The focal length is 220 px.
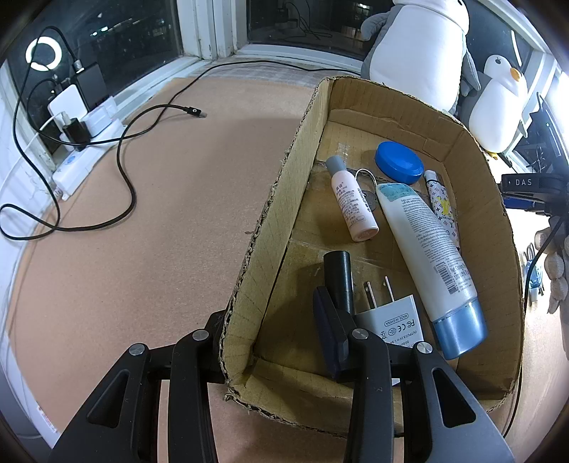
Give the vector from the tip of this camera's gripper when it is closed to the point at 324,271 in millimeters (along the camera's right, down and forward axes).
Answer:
(26, -15, -5)

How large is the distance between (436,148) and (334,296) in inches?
8.59

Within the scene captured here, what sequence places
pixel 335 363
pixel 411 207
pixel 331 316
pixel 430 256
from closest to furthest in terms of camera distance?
pixel 335 363 < pixel 331 316 < pixel 430 256 < pixel 411 207

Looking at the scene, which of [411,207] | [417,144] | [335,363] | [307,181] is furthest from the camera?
[417,144]

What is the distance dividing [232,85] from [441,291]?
36.2 cm

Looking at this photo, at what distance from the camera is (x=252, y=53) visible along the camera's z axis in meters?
0.36

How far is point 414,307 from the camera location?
0.10m

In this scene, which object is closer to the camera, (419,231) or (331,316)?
(331,316)

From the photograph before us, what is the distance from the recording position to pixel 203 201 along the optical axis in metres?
0.17

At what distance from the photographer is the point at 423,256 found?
11.8 centimetres

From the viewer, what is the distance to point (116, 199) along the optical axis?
0.543 feet

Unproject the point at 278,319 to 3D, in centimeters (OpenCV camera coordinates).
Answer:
(-0.1, 4.8, 12.2)

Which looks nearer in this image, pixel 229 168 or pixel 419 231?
pixel 419 231

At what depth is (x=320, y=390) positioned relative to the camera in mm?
94

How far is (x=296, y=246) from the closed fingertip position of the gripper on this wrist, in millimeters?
33

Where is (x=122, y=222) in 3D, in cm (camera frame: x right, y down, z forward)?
(-13.8, -1.3, 15.5)

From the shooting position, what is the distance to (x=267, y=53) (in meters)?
0.36

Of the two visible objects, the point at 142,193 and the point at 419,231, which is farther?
the point at 142,193

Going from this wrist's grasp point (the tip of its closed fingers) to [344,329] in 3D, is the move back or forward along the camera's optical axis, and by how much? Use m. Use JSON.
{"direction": "back", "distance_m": 0.050}

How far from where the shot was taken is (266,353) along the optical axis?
0.11m

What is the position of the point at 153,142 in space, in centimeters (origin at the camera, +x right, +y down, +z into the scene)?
(-14.7, -10.9, 20.5)

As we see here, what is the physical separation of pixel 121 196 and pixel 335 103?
0.24 metres

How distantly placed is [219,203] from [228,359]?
0.12m

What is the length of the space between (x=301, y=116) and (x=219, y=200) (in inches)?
5.74

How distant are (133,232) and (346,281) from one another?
6.43 inches

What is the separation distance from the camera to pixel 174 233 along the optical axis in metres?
0.15

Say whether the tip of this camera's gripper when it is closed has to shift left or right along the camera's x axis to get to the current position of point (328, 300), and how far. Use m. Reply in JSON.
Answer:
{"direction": "right", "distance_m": 0.024}
